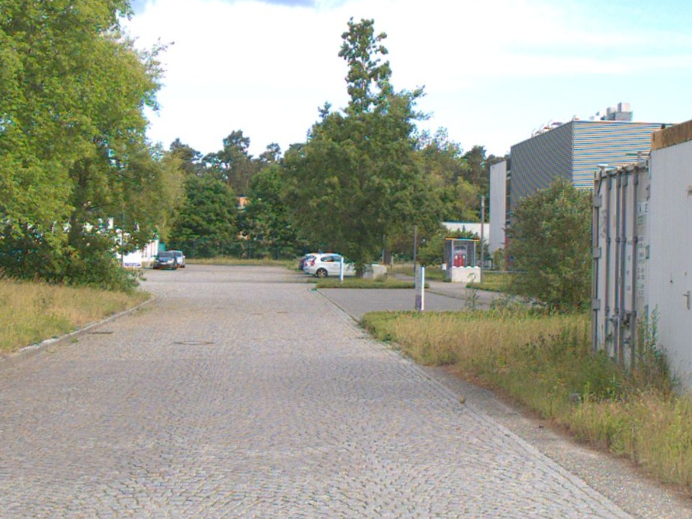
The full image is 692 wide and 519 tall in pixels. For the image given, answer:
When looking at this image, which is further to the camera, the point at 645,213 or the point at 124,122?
the point at 124,122

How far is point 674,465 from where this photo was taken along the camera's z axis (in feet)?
29.2

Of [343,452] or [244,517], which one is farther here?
[343,452]

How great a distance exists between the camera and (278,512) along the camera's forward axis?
7547 millimetres

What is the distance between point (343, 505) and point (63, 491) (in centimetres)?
198

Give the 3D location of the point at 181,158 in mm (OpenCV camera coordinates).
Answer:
(-5001, -2923, 36873)

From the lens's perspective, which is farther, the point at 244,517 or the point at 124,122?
the point at 124,122

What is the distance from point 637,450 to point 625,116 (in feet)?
234

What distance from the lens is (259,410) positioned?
41.1ft

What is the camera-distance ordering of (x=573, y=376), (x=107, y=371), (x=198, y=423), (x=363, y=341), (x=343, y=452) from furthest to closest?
(x=363, y=341) > (x=107, y=371) > (x=573, y=376) > (x=198, y=423) > (x=343, y=452)

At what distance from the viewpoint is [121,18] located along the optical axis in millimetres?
31033

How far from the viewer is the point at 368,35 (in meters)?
66.7

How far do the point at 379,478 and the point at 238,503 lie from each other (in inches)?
50.3

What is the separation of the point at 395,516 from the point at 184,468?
7.40 feet

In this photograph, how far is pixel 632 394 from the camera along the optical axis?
12.3m

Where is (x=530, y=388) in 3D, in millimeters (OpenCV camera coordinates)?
(2031, 1358, 13464)

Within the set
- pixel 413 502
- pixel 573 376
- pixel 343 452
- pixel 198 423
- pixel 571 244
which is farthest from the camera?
pixel 571 244

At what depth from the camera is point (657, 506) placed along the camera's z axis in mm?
7911

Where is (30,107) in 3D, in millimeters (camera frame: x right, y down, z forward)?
(-8687, -3984, 33281)

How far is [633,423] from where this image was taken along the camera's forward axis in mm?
10073

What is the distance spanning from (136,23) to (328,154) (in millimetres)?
32891

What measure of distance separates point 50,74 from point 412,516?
23424 millimetres

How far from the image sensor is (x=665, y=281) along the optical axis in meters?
13.0
